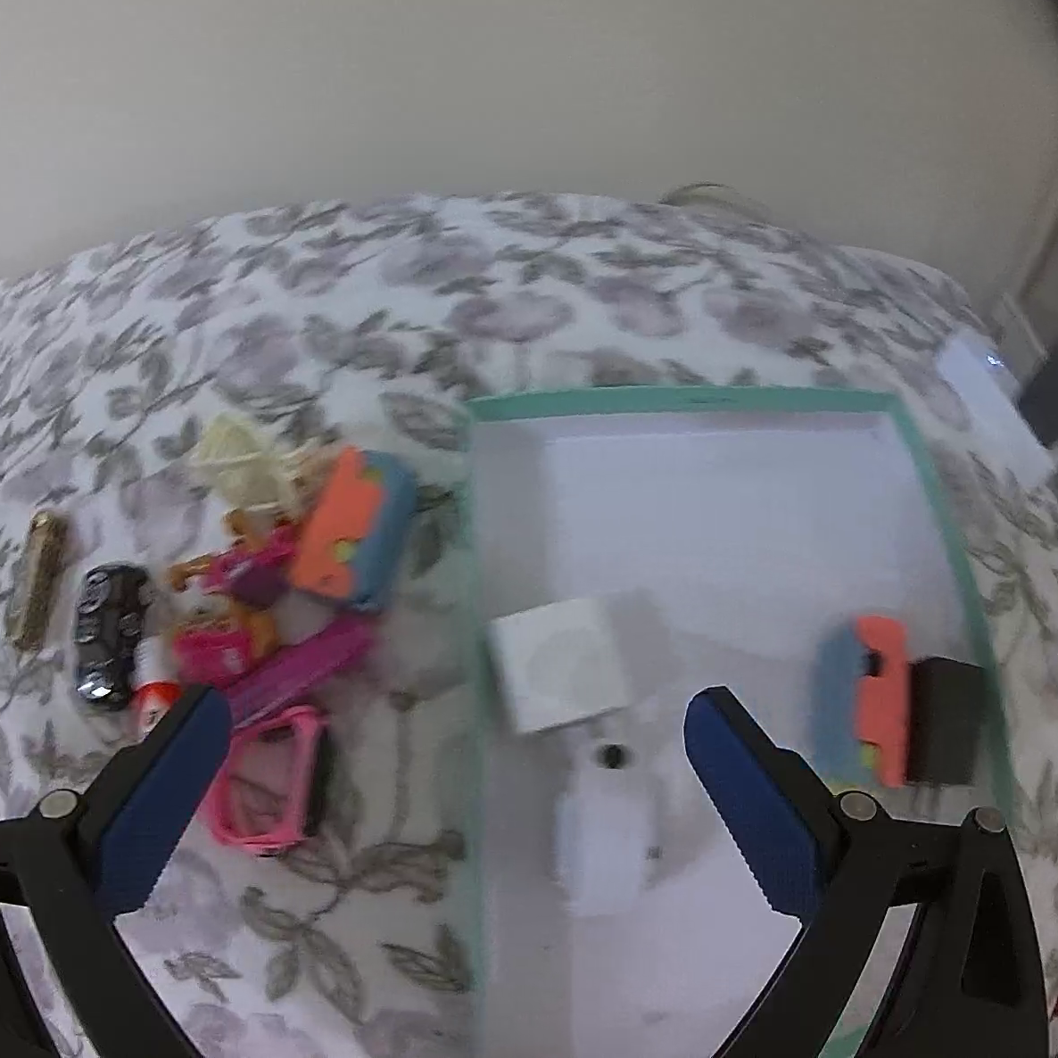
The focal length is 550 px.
Query: After a horizontal mirror of the image, is the car found to the right or left of the orange-and-blue toy?
Result: right
Query: Right or left: which direction should I push the orange-and-blue toy to close its gap with the photo's centre line?
Result: right
Query: If a scanner read this picture from top to bottom, which of the orange-and-blue toy or the white mug would get scanned first?
Result: the orange-and-blue toy
